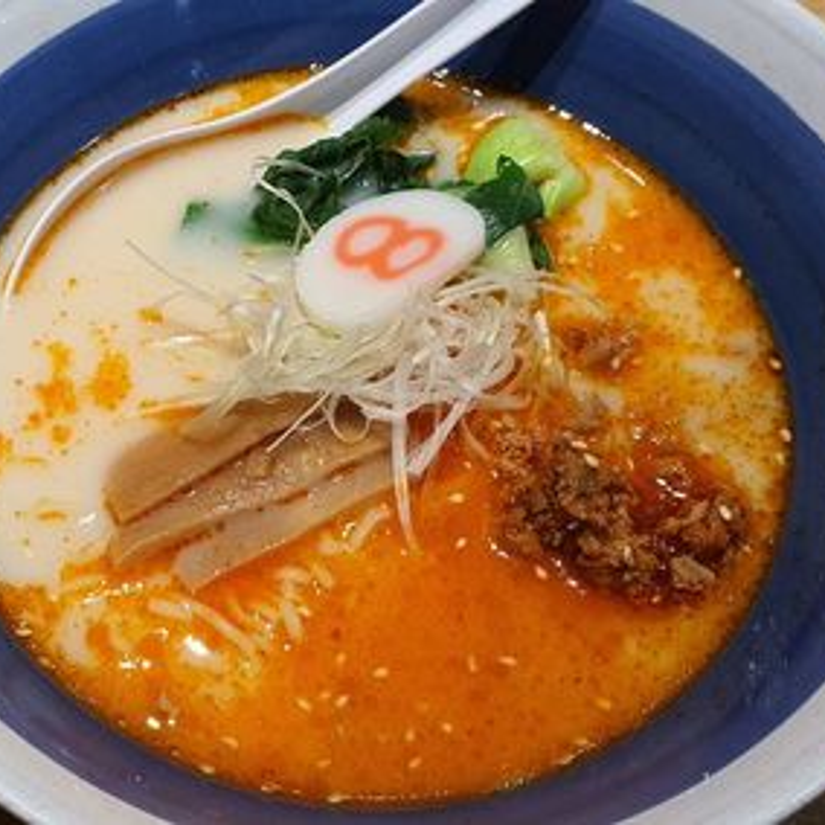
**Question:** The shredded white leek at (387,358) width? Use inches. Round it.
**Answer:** Close to 2in.

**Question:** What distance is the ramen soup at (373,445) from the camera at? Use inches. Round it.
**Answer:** 13in or so.

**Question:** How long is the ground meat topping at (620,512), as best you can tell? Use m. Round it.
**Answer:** That's around 0.04m.

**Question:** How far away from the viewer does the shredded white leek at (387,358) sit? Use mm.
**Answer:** 339mm from the camera.

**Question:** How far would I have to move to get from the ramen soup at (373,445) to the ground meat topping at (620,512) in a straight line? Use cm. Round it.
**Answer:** It's about 4cm.

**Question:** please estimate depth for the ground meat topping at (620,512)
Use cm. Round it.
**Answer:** 32cm from the camera.

